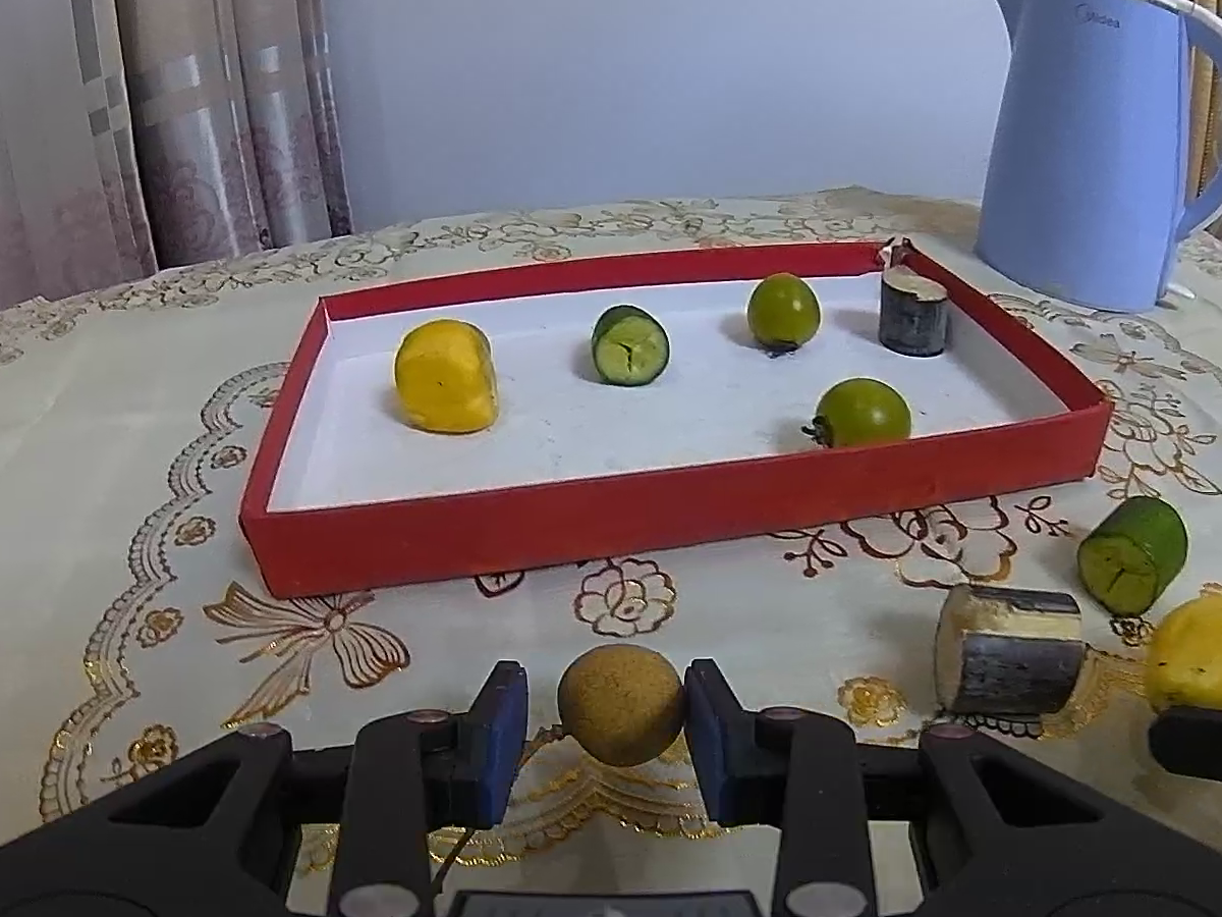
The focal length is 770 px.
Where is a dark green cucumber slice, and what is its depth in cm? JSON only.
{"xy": [630, 341], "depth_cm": 31.8}
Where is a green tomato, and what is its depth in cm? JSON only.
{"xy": [783, 314], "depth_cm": 34.0}
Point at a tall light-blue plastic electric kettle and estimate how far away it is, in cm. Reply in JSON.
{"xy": [1089, 212], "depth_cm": 40.5}
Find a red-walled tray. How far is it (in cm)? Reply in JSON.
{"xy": [314, 548], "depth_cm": 21.6}
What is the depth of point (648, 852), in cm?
16.2
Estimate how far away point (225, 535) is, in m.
0.257
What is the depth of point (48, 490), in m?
0.285
